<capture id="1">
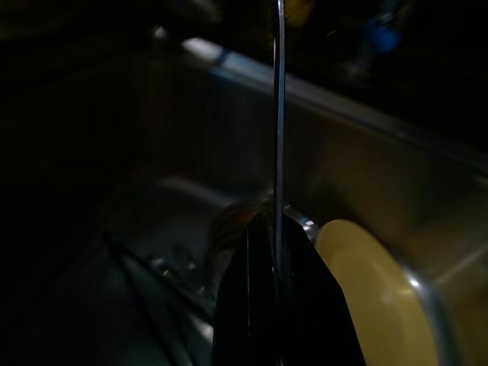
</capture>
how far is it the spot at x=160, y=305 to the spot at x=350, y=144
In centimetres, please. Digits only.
29.2

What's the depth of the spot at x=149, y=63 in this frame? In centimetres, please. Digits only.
34.3

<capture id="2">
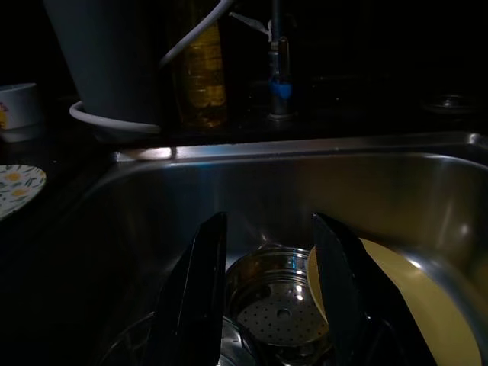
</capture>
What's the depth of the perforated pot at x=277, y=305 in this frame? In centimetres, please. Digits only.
43.3

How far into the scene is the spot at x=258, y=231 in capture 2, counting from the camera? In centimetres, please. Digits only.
48.5

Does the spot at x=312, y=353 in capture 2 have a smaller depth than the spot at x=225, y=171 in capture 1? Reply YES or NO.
YES

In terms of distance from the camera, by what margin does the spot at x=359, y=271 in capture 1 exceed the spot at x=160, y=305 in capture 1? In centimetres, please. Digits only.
6.4

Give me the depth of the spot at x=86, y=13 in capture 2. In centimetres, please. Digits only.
36.5

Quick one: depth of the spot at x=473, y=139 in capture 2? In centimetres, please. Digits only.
39.8

